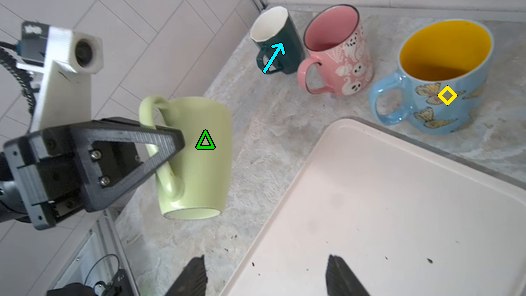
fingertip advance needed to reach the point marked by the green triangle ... 15 cm
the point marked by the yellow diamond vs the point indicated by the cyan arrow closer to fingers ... The point marked by the yellow diamond
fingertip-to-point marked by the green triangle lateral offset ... Left 6 cm
